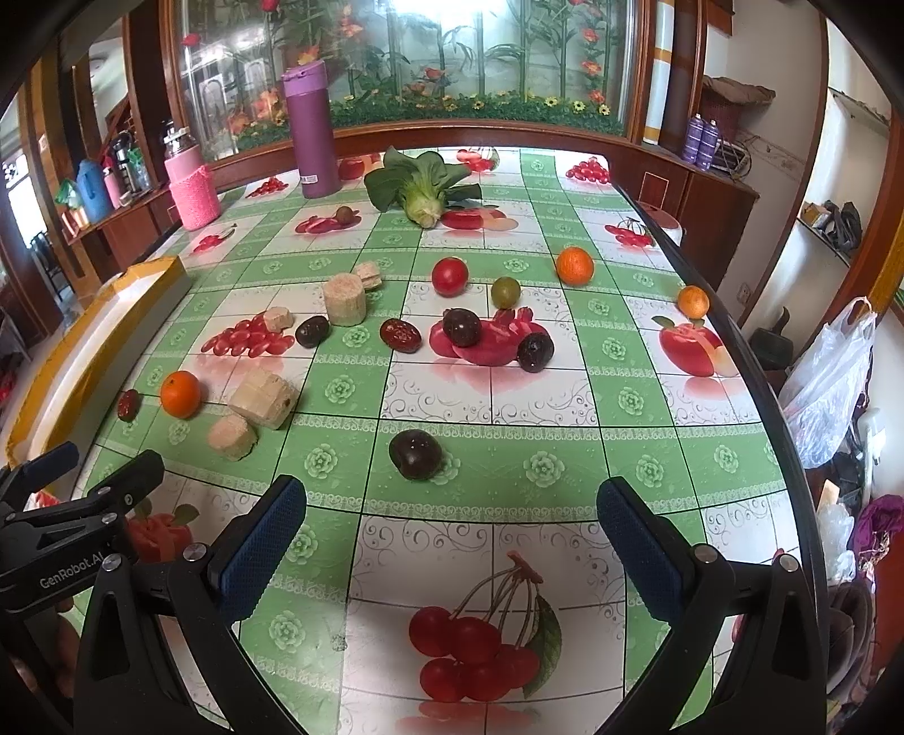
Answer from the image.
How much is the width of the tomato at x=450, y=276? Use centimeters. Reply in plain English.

The width of the tomato at x=450, y=276 is 3.1 cm.

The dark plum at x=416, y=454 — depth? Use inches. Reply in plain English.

The camera sees the dark plum at x=416, y=454 at a depth of 6.7 in.

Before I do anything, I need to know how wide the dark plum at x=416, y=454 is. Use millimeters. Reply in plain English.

The width across the dark plum at x=416, y=454 works out to 25 mm.

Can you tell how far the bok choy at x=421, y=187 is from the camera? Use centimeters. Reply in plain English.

The camera sees the bok choy at x=421, y=187 at a depth of 35.0 cm.

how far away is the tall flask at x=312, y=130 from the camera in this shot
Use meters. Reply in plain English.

The range from the camera to the tall flask at x=312, y=130 is 0.376 m.

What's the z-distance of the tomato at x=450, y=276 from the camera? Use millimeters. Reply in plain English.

The distance between the lens and the tomato at x=450, y=276 is 265 mm.

